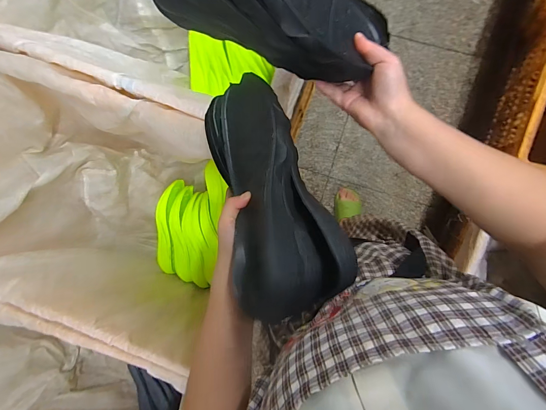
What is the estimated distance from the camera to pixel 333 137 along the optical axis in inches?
50.58

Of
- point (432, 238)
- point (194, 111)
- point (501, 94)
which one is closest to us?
point (194, 111)

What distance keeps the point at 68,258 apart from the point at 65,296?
11.4cm

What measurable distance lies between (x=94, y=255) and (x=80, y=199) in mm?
167

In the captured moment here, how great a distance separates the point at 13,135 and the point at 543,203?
92.9 cm

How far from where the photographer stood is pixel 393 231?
612 mm

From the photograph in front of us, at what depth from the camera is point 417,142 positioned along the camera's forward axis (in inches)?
13.40

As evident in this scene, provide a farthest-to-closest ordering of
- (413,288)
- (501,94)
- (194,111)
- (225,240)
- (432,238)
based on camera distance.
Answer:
(432,238), (501,94), (194,111), (225,240), (413,288)

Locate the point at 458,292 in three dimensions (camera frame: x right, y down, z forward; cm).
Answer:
(14.7, 6.9, 24.2)

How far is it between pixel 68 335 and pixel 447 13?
164.0 cm

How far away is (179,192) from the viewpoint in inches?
35.04

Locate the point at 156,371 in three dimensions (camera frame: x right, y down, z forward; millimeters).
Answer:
(-226, 323, 595)

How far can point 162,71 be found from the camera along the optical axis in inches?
31.24

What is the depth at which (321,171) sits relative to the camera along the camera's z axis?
130.3 centimetres

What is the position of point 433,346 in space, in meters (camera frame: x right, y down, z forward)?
(0.101, 0.089, 0.192)

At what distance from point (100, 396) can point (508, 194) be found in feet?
3.956

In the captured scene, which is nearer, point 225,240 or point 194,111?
point 225,240

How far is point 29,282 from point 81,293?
0.111 m

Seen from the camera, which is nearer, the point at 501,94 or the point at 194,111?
the point at 194,111

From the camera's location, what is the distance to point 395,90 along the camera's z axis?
0.342 m

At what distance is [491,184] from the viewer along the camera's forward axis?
1.003ft

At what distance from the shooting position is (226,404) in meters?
0.339

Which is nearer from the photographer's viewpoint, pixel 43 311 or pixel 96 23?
pixel 43 311
